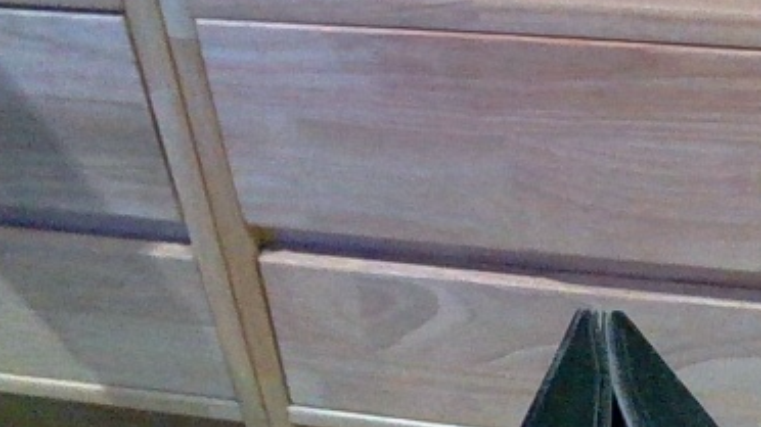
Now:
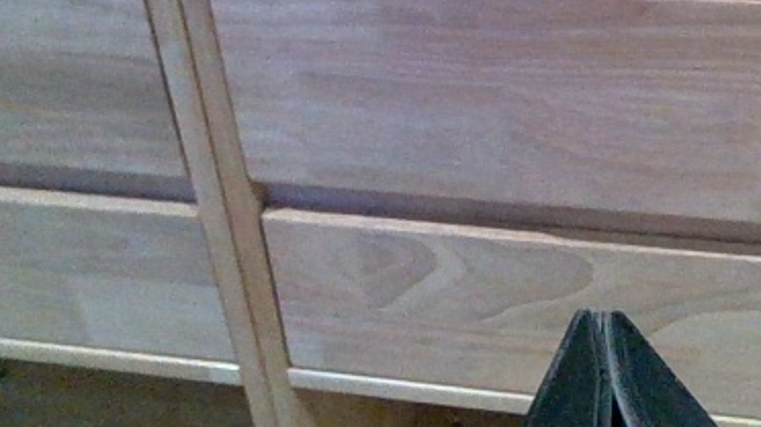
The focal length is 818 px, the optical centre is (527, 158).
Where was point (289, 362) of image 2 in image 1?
[289, 400]
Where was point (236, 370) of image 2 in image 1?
[235, 407]
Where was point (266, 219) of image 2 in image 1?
[263, 262]
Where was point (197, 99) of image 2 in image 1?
[189, 144]
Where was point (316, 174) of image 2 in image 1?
[313, 220]
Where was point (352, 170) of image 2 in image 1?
[351, 216]
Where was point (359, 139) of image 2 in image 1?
[357, 186]
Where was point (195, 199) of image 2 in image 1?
[189, 241]
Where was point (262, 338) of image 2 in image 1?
[262, 376]
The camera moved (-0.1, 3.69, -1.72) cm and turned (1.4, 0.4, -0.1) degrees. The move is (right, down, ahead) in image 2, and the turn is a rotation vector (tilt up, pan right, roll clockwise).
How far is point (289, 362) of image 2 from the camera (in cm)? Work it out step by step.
In image 1: (289, 400)
Lens distortion: small
Corrected for the turn = (289, 400) rotated by (-1.4, -0.4, 0.1) degrees = (281, 422)
Shift in y = 422 - 362 = 60 px
Pixels from centre = 422 - 158 = 264 px
Depth = (focal length × move down - pixels from centre × move ahead) / shift = (818 × 3.69 - 264 × (-1.72)) / 60 = (3018.42 - (-454.08)) / 60 = 3472.5 / 60 = 57.9 cm
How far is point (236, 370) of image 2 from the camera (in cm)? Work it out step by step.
In image 1: (235, 407)
Lens distortion: small
Corrected for the turn = (235, 407) rotated by (-1.4, -0.4, 0.1) degrees = (226, 429)
Shift in y = 429 - 370 = 59 px
Pixels from centre = 429 - 158 = 271 px
Depth = (focal length × move down - pixels from centre × move ahead) / shift = (818 × 3.69 - 271 × (-1.72)) / 59 = (3018.42 - (-466.12)) / 59 = 3484.54 / 59 = 59.1 cm
